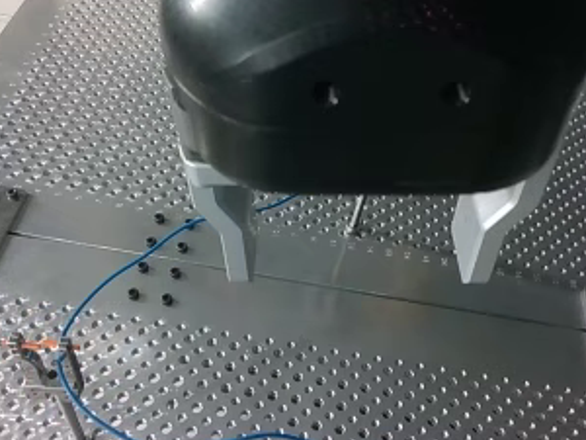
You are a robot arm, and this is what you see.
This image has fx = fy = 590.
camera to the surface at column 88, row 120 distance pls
26.6 inches.
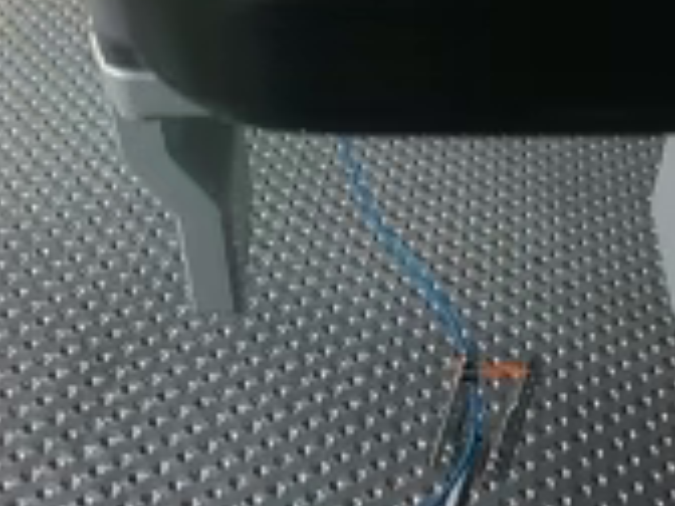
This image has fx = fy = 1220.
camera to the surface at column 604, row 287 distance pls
31.5 inches.
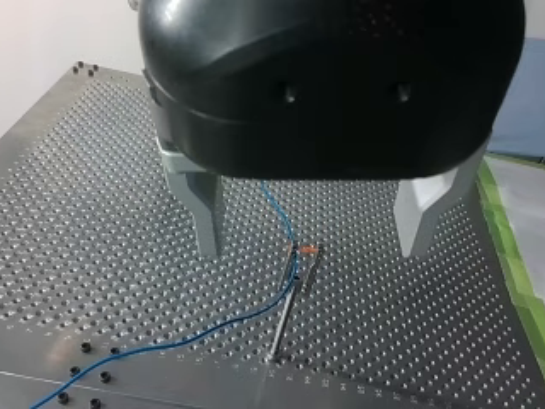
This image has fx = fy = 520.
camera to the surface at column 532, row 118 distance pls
47.3 inches.
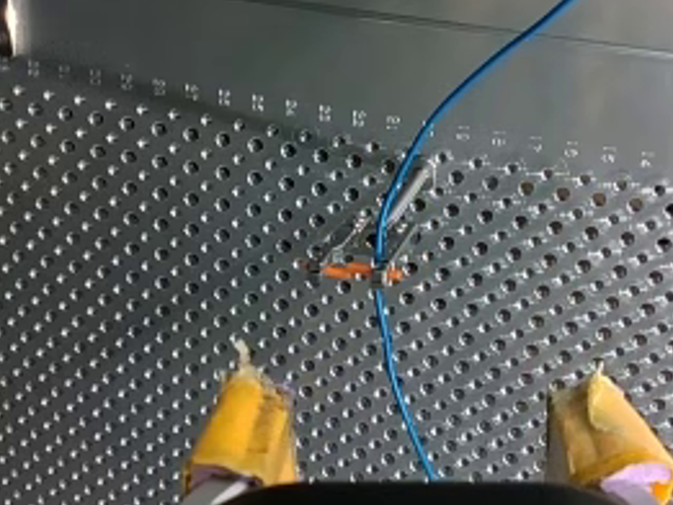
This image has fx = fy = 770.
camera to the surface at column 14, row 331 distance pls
22.1 inches.
